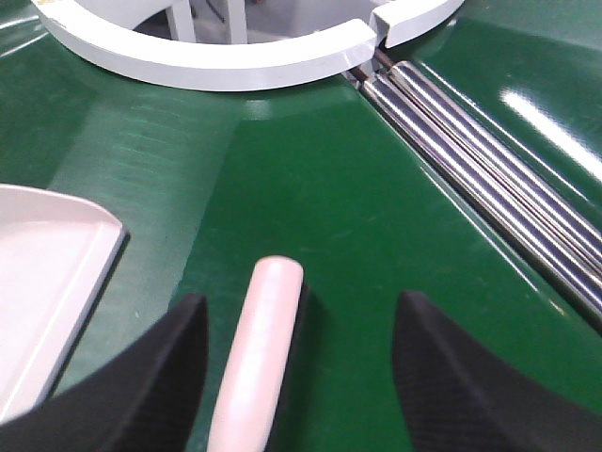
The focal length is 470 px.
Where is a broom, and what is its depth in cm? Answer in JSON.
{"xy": [258, 357], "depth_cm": 30.6}
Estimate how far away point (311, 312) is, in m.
0.384
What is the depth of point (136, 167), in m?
0.464
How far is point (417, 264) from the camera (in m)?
0.411
